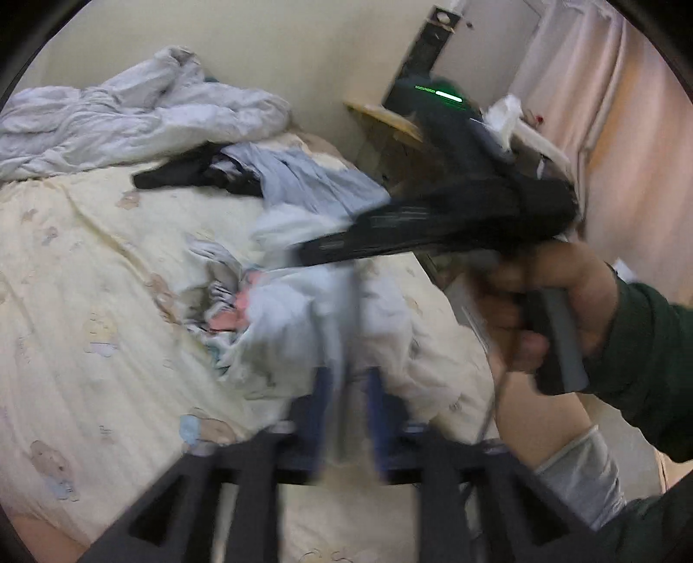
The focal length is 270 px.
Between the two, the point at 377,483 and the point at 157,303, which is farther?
the point at 157,303

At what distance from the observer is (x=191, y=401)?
187 mm

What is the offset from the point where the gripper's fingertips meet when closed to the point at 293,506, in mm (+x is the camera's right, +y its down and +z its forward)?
(-40, 116, 26)

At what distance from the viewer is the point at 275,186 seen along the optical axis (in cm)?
45.1

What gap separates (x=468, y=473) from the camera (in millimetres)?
63

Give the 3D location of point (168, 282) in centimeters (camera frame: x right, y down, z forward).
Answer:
(-21.1, -2.6, 26.6)

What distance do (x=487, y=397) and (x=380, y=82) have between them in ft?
4.33

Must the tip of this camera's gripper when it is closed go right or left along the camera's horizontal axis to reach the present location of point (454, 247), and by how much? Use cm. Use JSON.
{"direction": "right", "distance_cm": 5.2}

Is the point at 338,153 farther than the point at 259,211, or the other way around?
the point at 338,153

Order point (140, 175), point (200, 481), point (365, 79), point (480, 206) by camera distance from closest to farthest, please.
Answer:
point (200, 481) < point (480, 206) < point (140, 175) < point (365, 79)

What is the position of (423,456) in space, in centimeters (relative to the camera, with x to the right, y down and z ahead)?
(2.2, 4.4, 6.7)

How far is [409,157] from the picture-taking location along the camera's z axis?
113.2cm

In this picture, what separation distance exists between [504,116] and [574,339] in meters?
0.63

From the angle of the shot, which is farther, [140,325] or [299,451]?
[140,325]

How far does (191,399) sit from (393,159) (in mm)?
1408

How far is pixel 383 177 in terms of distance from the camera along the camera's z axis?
1330mm

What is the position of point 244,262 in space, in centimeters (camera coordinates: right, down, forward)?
(-13.8, -5.6, 33.9)

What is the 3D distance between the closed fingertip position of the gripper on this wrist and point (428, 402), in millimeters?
168

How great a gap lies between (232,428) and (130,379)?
0.346 feet

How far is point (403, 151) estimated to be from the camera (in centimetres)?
122.7

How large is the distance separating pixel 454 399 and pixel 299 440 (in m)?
0.24

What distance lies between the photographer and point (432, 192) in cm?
10.3

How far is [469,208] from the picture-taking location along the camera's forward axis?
9.8cm

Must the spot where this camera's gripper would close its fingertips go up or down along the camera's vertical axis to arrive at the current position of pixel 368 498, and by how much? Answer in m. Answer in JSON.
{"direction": "down", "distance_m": 0.122}

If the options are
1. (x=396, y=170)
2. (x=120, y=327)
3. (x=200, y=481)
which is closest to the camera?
(x=200, y=481)

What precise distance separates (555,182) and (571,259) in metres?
0.04

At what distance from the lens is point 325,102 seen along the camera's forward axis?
0.97m
